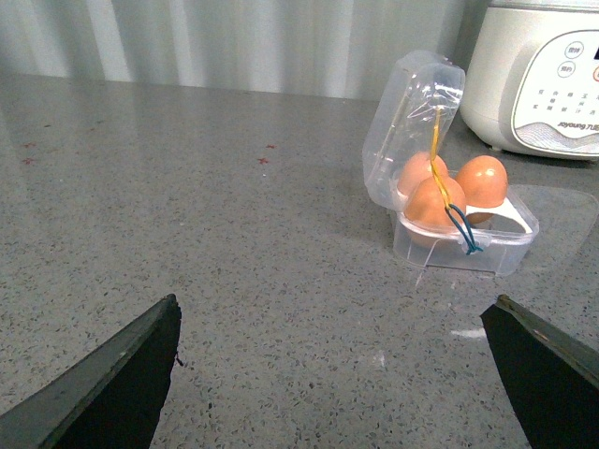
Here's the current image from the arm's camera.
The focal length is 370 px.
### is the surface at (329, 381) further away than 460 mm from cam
No

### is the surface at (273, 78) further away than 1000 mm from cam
No

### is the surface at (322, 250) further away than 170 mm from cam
Yes

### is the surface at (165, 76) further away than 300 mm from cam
Yes

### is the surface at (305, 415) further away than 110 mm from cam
Yes

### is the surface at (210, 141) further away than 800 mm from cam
No

